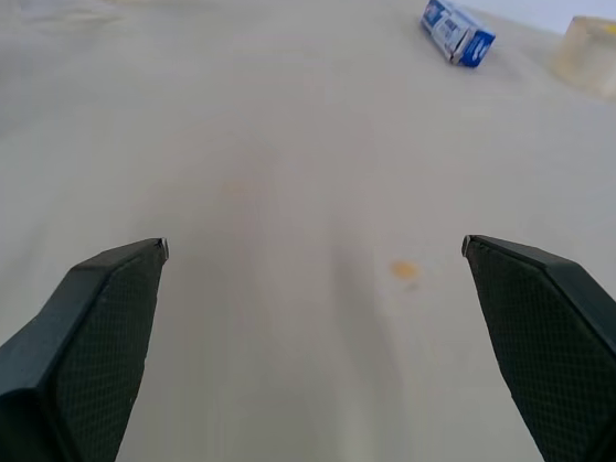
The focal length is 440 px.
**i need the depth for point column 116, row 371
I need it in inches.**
2.8 inches.

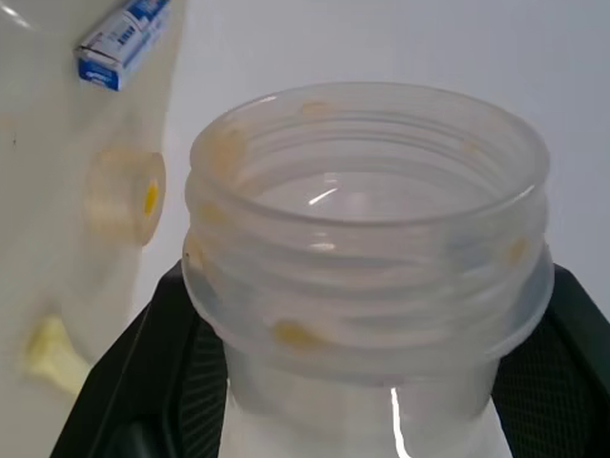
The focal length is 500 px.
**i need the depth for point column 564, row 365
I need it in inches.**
2.6 inches.

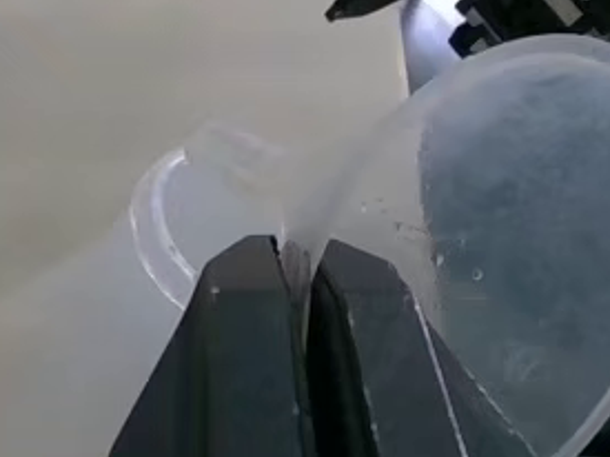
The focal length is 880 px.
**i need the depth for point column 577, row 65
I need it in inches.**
5.3 inches.

